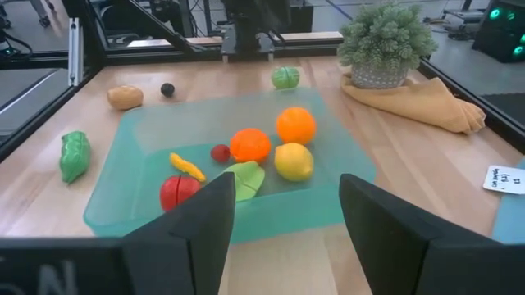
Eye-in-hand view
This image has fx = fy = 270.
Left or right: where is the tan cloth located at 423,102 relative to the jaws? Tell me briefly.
Right, I think.

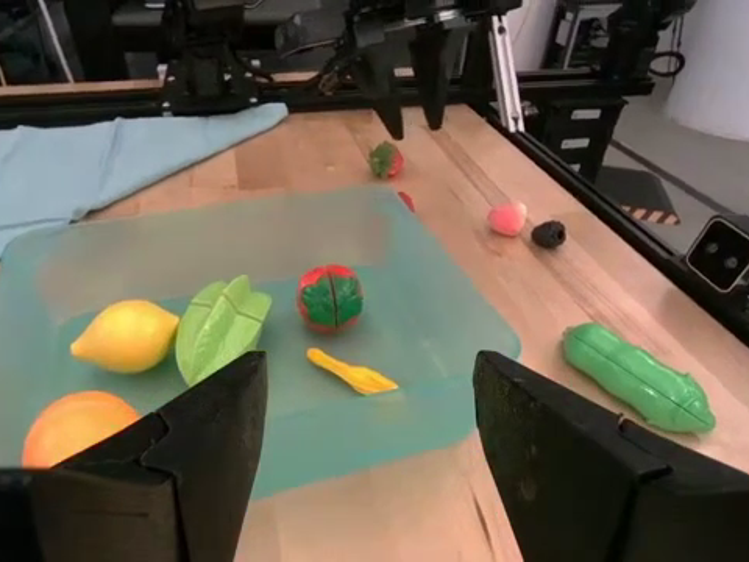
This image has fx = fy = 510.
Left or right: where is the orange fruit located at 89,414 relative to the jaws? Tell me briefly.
Left, I think.

